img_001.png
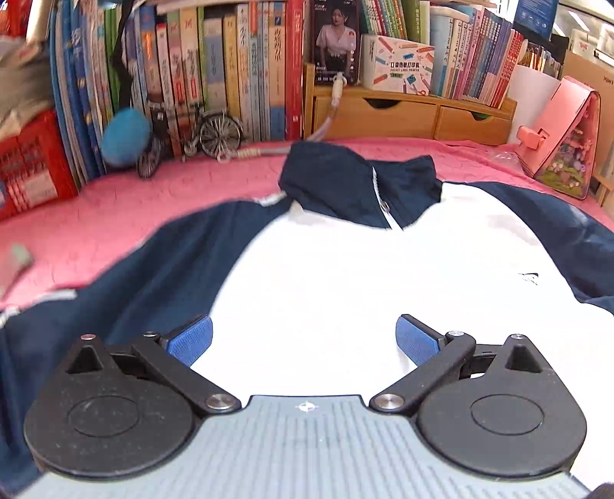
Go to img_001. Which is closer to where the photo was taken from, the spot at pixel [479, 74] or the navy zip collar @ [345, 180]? Between the navy zip collar @ [345, 180] and the spot at pixel [479, 74], the nearer to the camera turns out to be the navy zip collar @ [345, 180].
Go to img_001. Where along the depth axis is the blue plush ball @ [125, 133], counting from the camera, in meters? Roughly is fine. Measured from the camera, the blue plush ball @ [125, 133] is 0.28 meters away.
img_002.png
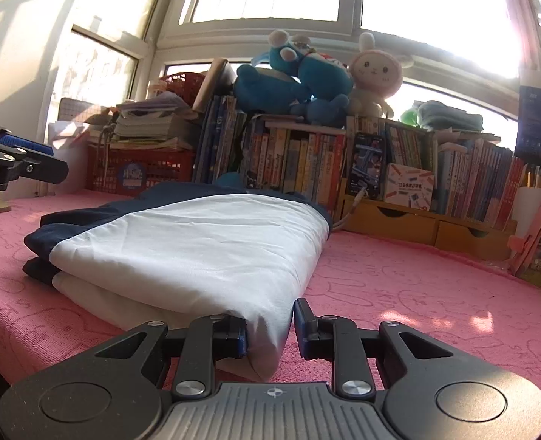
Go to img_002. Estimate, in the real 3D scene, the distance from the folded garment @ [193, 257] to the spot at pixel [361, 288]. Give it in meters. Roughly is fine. The straight-line distance between the folded garment @ [193, 257] and the spot at pixel [361, 288] is 0.21 meters.
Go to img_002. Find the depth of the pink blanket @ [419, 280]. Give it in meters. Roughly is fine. Measured from the camera, the pink blanket @ [419, 280] is 0.34 meters away.
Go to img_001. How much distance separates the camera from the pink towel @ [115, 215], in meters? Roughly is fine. The z-distance from the camera to the pink towel @ [115, 215] is 0.27 meters.
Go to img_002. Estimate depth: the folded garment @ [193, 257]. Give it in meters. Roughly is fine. From the lens, the folded garment @ [193, 257] is about 0.15 meters away.
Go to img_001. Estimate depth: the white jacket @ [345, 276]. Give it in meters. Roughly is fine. The white jacket @ [345, 276] appears at a camera distance of 0.21 meters.
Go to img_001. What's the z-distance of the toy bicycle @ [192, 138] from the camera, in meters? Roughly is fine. In camera coordinates, the toy bicycle @ [192, 138] has a depth of 0.35 meters.
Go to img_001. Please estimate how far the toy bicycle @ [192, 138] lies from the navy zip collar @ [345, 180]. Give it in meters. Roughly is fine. Going straight from the toy bicycle @ [192, 138] to the navy zip collar @ [345, 180] covers 0.23 meters.
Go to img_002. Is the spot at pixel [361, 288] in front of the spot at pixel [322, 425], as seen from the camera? Nope
